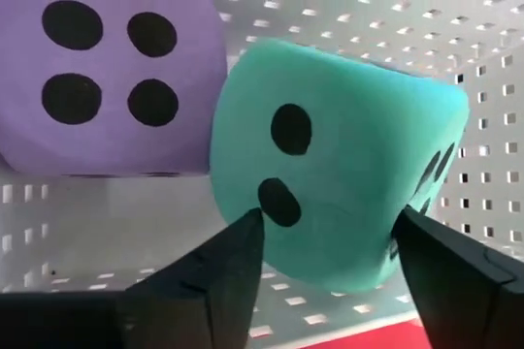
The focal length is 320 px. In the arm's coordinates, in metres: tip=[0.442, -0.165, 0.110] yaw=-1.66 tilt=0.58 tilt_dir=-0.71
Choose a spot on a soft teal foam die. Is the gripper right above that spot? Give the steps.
Soft teal foam die: at (336, 179)
Where the gripper would land: (337, 227)
Gap right in the image ≈ -0.008 m
Gap up in the image ≈ 0.015 m
Image right, in the arm's axes = (cos(yaw), sin(yaw)) = (cos(-1.66), sin(-1.66)) = (-0.089, -0.996)
Image up, in the arm's axes = (-sin(yaw), cos(yaw)) = (0.996, -0.089)
Move = gap right · image right + gap up · image up = -0.008 · (-0.089, -0.996) + 0.015 · (0.996, -0.089) = (0.016, 0.007) m
Goal = tip + move = (0.442, -0.165) + (0.016, 0.007) = (0.458, -0.158) m
Length of the move = √(0.016² + 0.007²) = 0.017 m
Lined up (within 0.02 m)? 0.017 < 0.02, so yes
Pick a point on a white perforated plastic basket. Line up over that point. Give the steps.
White perforated plastic basket: at (502, 126)
Where the gripper would land: (337, 227)
Gap right in the image ≈ 0.155 m
Gap up in the image ≈ 0.064 m
Image right, in the arm's axes = (cos(yaw), sin(yaw)) = (cos(-1.66), sin(-1.66)) = (-0.089, -0.996)
Image up, in the arm's axes = (-sin(yaw), cos(yaw)) = (0.996, -0.089)
Move = gap right · image right + gap up · image up = 0.155 · (-0.089, -0.996) + 0.064 · (0.996, -0.089) = (0.050, -0.160) m
Goal = tip + move = (0.442, -0.165) + (0.050, -0.160) = (0.492, -0.325) m
Length of the move = √(0.050² + (-0.160)²) = 0.168 m
Lined up already (within 0.02 m)? 0.168 ≥ 0.02, so no
